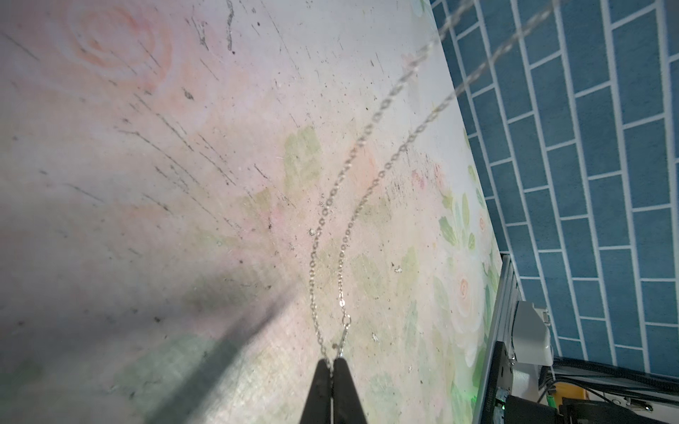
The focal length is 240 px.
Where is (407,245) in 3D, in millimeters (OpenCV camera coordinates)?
(70, 16, 222)

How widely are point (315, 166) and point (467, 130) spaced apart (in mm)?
419

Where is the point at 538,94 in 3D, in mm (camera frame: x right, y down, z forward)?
(321, -194, 369)

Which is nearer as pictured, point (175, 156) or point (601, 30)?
point (175, 156)

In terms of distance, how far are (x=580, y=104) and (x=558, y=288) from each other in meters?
0.33

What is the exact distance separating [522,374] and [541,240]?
24.4 centimetres

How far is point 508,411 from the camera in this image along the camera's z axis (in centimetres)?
30.3

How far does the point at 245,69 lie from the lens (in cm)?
12.7

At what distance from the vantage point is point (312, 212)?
5.82 inches

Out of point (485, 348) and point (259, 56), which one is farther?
point (485, 348)

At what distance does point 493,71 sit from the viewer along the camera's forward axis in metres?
0.39

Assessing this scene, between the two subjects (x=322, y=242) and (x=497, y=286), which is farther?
(x=497, y=286)

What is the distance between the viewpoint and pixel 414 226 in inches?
9.29

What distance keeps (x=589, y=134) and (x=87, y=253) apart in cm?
56.4

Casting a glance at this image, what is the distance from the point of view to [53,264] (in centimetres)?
7.4

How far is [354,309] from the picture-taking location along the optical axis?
0.16 metres

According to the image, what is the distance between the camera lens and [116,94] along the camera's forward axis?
89 mm
